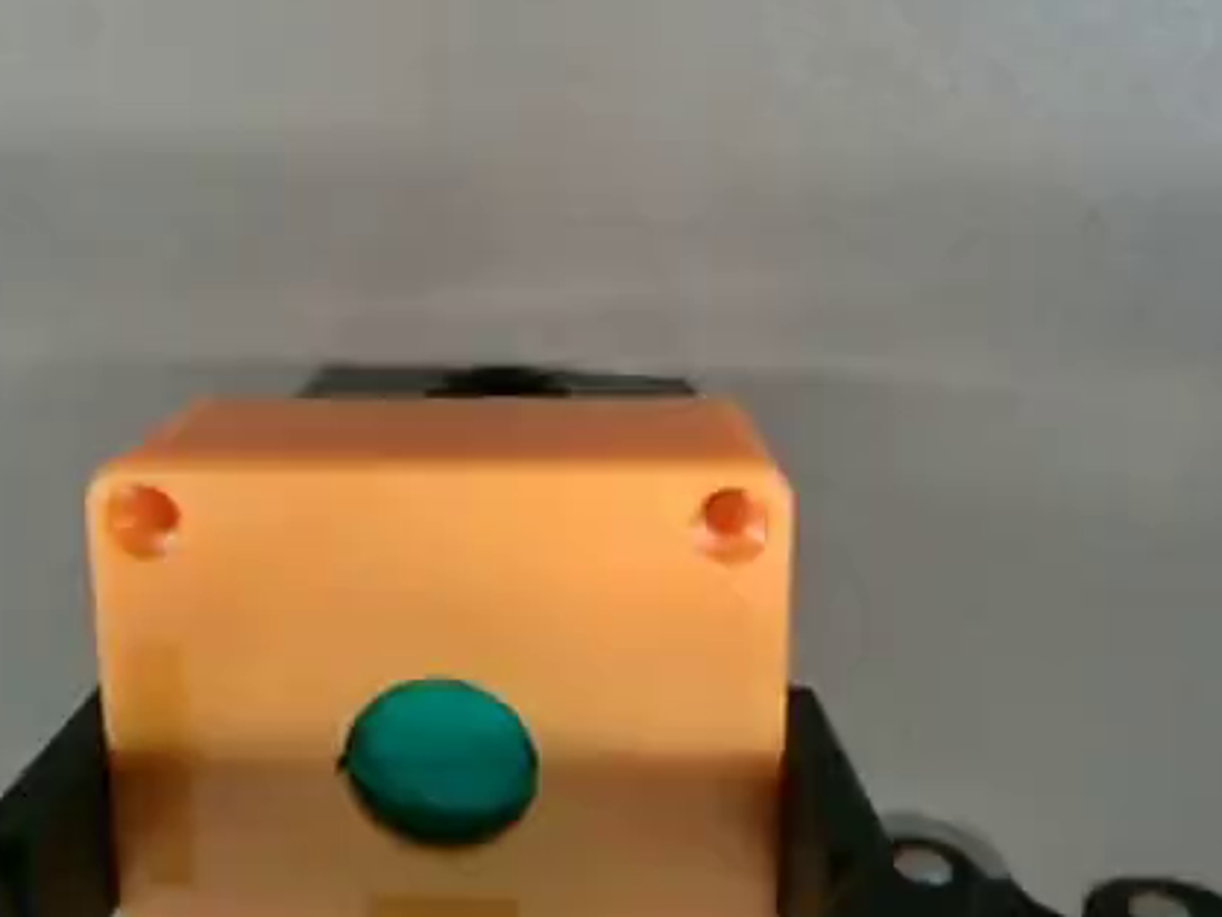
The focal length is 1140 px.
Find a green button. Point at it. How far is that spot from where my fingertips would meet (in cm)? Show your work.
Where the fingertips would meet: at (463, 713), depth: about 15.6 cm
Green button: at (438, 754), depth: about 12.9 cm
Ahead = object depth - fingertip depth = 12.9 - 15.6 = -2.7 cm
Right of the fingertips: about -0.2 cm
Down from the fingertips: about -0.4 cm
Straight-line distance = sqrt(ahead^2 + right^2 + down^2) = sqrt((-2.7)^2 + (-0.2)^2 + (-0.4)^2) = 2.7 cm
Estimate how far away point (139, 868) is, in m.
0.130
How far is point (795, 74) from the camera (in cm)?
18.9
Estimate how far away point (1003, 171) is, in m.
0.191
